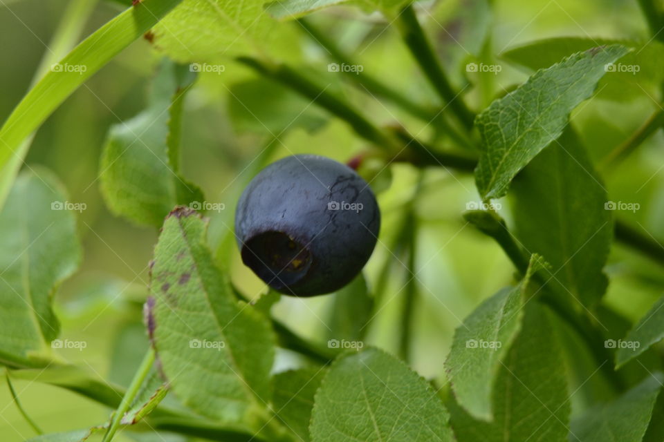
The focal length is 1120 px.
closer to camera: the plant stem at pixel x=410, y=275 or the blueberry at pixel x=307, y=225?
Closer: the blueberry
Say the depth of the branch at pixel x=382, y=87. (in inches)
3.0 inches or so.
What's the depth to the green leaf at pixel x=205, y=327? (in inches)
About 2.1 inches.
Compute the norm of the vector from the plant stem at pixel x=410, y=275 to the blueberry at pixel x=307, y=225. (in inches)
Best guess: 0.9 inches.
